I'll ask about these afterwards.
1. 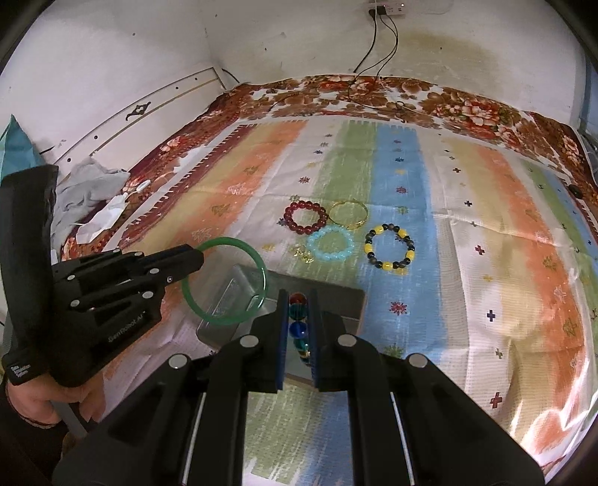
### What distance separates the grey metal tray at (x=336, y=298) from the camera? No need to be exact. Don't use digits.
eight inches

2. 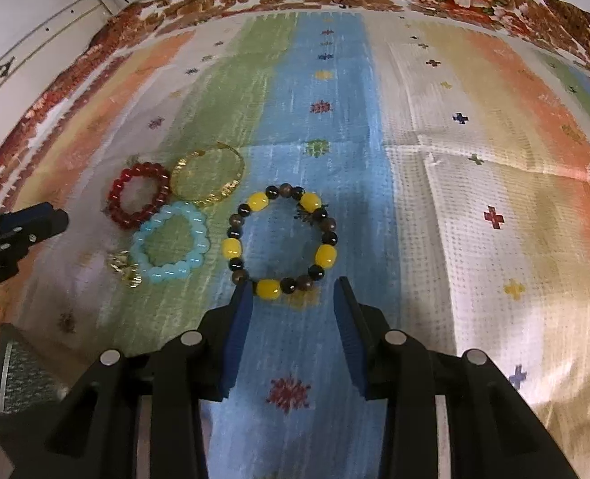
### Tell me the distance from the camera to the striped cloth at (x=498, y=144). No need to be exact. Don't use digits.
eight inches

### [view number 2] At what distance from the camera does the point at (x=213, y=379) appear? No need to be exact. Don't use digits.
three inches

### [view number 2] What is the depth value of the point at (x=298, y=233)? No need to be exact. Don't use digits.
seven inches

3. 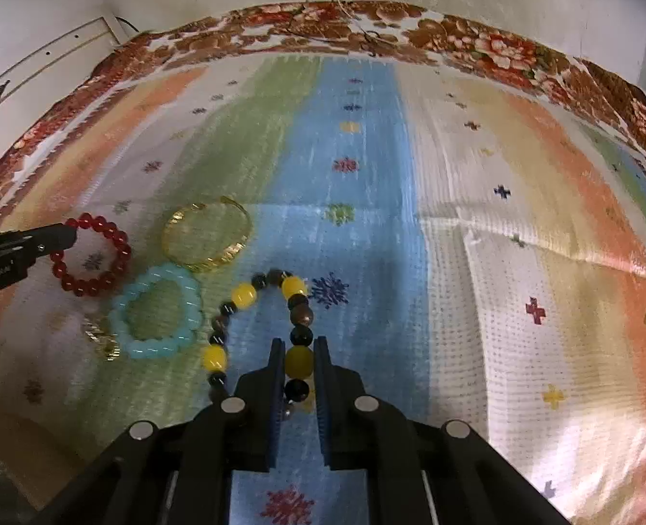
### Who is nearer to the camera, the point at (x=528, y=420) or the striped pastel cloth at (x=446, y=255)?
the point at (x=528, y=420)

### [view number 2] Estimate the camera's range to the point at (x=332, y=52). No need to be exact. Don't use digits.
twelve inches

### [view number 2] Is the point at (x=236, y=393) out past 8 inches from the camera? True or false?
false

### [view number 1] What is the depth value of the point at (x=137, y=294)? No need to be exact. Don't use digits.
four inches

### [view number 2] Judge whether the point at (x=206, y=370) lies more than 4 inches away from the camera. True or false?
false

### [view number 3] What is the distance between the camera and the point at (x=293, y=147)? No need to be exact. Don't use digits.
ten inches

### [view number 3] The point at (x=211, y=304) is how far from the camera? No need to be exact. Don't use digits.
six inches

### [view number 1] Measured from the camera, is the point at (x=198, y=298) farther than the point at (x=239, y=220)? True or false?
false

